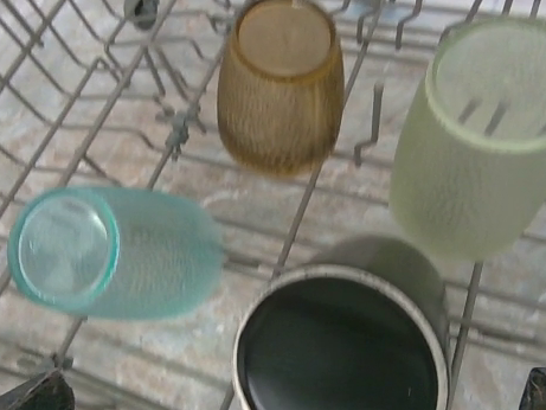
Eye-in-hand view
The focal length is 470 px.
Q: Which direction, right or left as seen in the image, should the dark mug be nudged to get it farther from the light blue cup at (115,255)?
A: Right.
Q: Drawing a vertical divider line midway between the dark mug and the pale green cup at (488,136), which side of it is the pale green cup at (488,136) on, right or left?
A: Right.
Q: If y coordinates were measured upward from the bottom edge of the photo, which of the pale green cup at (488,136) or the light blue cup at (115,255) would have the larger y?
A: The pale green cup.
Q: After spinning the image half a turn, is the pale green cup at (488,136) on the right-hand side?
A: No.
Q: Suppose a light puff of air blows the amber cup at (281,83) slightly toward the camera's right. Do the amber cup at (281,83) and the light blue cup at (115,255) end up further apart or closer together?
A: Further apart.
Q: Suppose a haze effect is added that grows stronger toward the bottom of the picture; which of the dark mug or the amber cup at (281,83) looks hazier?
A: The dark mug.
